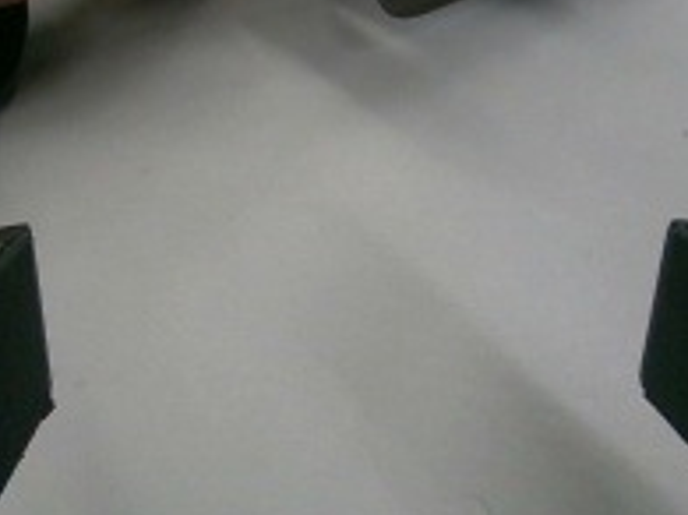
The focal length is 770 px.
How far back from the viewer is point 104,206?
205mm

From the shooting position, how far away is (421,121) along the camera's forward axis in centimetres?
18.8

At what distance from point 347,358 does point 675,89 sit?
0.301 feet

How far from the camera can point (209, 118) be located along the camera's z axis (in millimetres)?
211

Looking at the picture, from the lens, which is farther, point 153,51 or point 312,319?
point 153,51

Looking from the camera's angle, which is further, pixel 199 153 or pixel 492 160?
pixel 199 153

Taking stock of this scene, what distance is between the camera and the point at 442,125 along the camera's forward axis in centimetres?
18.5

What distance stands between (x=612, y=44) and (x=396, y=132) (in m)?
0.053

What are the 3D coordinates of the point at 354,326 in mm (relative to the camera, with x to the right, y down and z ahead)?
(2, 15, 163)

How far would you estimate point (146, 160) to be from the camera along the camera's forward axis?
0.210 metres

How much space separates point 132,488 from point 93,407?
2.4 centimetres

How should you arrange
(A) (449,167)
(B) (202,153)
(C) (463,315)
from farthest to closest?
(B) (202,153), (A) (449,167), (C) (463,315)

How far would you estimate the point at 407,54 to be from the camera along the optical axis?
0.659 feet

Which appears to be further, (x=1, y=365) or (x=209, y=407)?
(x=209, y=407)

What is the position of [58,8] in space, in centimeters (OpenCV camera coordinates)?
(-10.1, -8.7, 26.5)

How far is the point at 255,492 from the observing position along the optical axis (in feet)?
0.491

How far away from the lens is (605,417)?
0.138 metres

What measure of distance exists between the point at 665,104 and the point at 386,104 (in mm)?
63

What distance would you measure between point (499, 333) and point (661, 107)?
0.206 ft

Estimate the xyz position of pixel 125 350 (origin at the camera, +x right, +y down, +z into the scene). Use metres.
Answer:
(-0.052, 0.022, 0.177)

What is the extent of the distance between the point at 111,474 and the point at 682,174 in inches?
5.28

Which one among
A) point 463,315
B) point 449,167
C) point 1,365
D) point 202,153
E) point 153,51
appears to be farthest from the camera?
point 153,51

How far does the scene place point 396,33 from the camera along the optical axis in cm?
20.6
